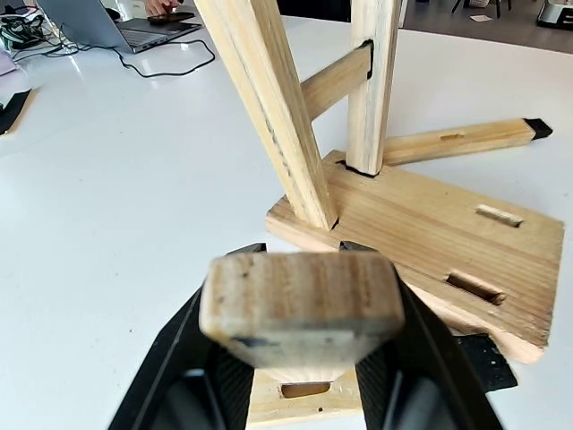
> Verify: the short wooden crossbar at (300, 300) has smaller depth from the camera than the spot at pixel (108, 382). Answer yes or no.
Yes
